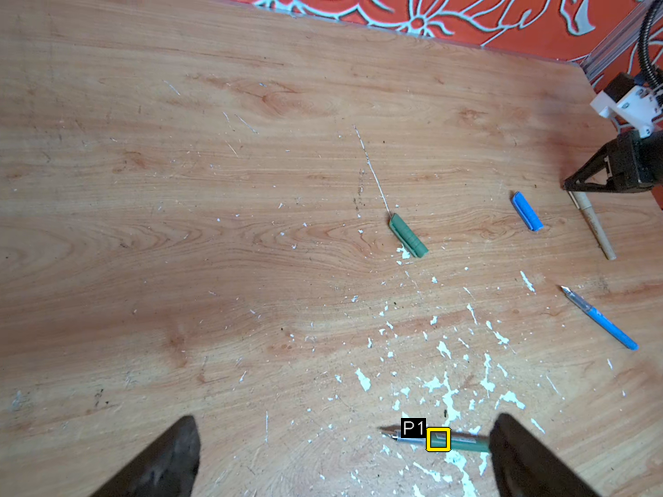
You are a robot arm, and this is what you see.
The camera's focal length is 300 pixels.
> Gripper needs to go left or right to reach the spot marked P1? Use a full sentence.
In the photo, the spot marked P1 is found to the right of the gripper.
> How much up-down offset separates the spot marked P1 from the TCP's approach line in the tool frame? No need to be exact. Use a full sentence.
In the gripper's frame, the spot marked P1 sits relative to its pointing line, up or down, at 182 mm down.
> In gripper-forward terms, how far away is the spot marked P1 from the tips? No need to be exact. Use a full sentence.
Only counting the approach direction, the spot marked P1 is forward of the fingertip plane by 120 mm.
